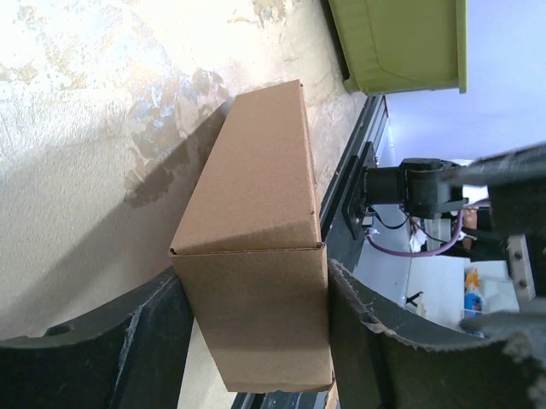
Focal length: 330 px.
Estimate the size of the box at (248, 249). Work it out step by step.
True size ≈ 14.8 cm
Opposite edges: (228, 115), (269, 391)
Apparent size = √((269 − 228)² + (391 − 115)²) = 279 px
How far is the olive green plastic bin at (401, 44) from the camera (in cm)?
41.6
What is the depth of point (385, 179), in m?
0.53
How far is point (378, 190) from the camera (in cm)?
54.0
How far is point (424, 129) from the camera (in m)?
0.78
